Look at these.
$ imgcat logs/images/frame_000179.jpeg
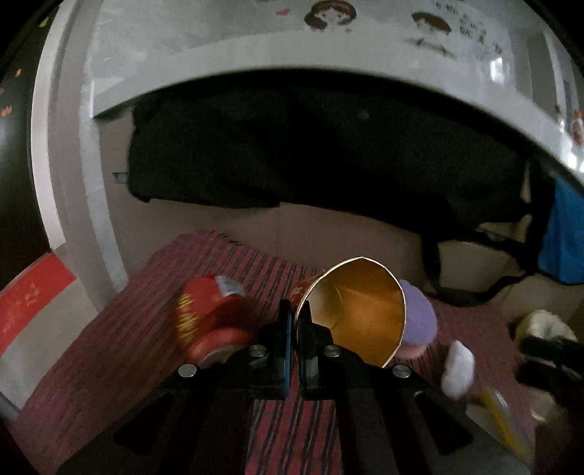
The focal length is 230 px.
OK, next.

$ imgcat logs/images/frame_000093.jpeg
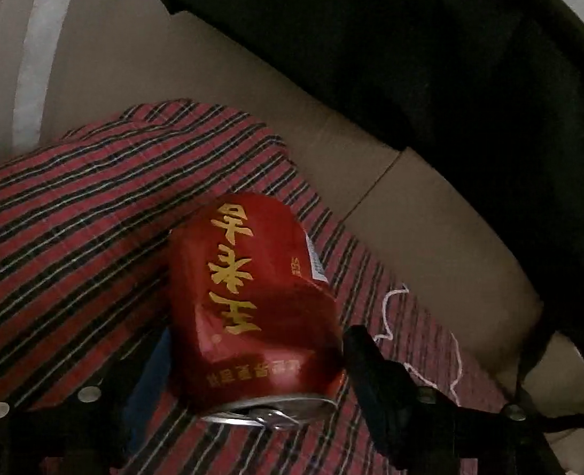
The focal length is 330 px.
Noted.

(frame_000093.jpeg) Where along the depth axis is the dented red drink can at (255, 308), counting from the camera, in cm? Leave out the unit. 11
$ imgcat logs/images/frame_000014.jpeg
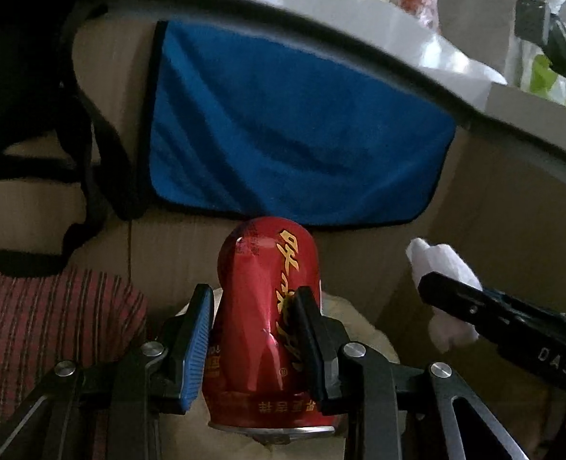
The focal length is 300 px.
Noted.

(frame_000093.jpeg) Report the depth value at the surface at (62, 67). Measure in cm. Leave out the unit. 36
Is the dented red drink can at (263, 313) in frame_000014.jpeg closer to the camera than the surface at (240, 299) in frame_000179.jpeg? Yes.
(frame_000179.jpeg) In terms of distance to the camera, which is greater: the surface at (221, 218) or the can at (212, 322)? surface at (221, 218)
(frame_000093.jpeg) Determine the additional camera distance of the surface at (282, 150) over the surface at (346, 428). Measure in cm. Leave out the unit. 12
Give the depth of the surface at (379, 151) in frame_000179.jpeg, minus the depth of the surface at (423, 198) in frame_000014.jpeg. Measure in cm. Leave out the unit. -14
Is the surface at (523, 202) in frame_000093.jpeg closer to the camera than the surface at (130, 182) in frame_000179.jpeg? Yes.
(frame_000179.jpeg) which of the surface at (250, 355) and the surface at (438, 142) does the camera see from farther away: surface at (438, 142)
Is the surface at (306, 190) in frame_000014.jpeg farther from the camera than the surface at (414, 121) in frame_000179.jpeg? Yes.
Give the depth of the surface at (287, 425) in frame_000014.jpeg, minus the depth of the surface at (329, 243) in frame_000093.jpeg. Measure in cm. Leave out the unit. -17
